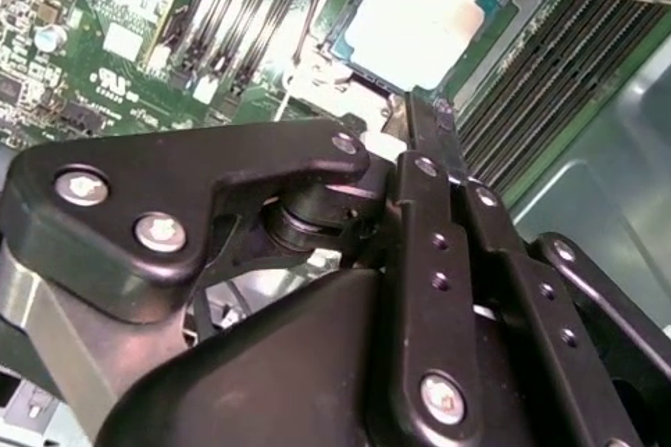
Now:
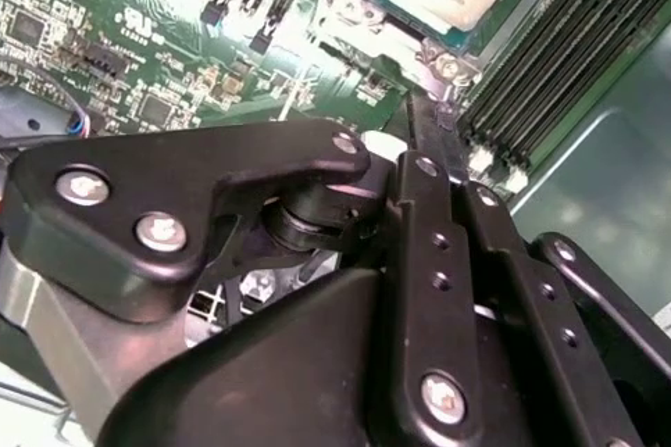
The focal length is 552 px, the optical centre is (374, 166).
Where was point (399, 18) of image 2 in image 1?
[364, 77]
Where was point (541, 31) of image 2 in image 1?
[504, 86]
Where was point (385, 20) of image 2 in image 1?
[351, 78]
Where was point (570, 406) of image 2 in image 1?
on the gripper
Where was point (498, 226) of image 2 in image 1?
on the gripper
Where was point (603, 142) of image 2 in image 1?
[567, 192]
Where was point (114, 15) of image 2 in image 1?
[89, 76]
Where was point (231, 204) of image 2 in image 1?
on the gripper
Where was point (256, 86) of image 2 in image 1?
hidden
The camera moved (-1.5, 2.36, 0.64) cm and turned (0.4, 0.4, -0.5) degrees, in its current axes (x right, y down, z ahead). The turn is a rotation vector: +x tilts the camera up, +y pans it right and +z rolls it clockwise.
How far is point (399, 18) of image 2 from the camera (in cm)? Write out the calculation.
In image 1: (364, 77)
Lens distortion: small
Corrected for the turn = (364, 77) rotated by (-0.4, -0.4, 0.5) degrees = (361, 81)
Shift in y = 81 - 18 = 63 px
Pixels from centre = 81 - 166 = -85 px
Depth = (focal length · move down - pixels from centre · move ahead) / shift = (552 · 2.36 - (-85) · 0.64) / 63 = (1302.72 - (-54.4)) / 63 = 1357.12 / 63 = 21.5 cm
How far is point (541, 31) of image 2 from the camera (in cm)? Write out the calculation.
In image 1: (504, 86)
Lens distortion: small
Corrected for the turn = (504, 86) rotated by (-0.4, -0.4, 0.5) degrees = (500, 91)
Shift in y = 91 - 31 = 60 px
Pixels from centre = 91 - 166 = -75 px
Depth = (focal length · move down - pixels from centre · move ahead) / shift = (552 · 2.36 - (-75) · 0.64) / 60 = (1302.72 - (-48)) / 60 = 1350.72 / 60 = 22.5 cm
